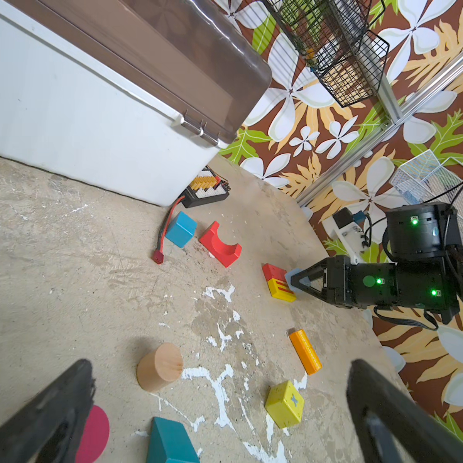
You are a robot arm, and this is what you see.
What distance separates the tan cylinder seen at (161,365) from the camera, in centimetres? 21.4 centimetres.
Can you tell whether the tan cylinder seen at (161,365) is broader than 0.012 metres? Yes.
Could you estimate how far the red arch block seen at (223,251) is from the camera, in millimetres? 404 millimetres.
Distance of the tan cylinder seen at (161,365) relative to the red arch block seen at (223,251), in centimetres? 21.1 centimetres.
